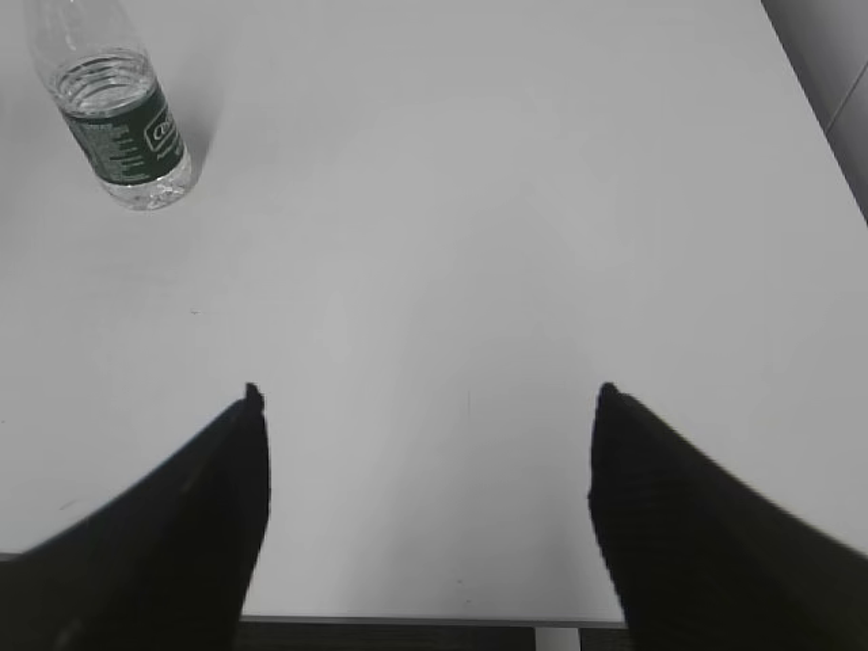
**From the tips of the fingers, how far forward along the approach axis is the bottle at [91, 61]? Reply in plain English.**
29.8 centimeters ahead.

**you need to point at the bottle at [91, 61] - up or down in your camera picture? Reply in plain English.**
It has to go up to point at the bottle at [91, 61].

**For the next grasp on the bottle at [91, 61], shift left or shift right? Reply in plain English.**
Should be left.

